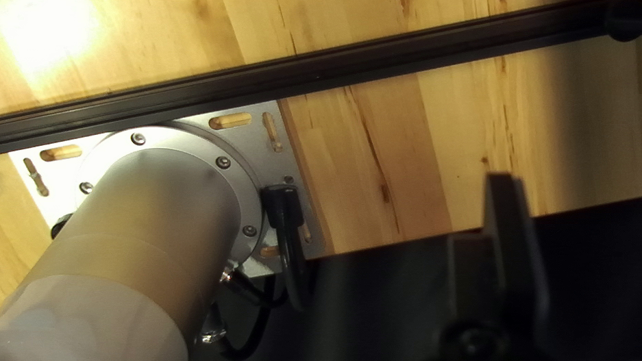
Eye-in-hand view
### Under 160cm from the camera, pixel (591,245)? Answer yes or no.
yes

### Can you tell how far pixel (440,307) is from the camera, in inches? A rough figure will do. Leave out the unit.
23

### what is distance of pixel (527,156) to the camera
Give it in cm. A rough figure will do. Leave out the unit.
49

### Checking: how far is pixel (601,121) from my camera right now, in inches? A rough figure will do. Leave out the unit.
19

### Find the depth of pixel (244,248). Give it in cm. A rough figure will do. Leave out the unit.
54

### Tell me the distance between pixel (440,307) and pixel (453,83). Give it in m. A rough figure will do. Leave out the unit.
0.21

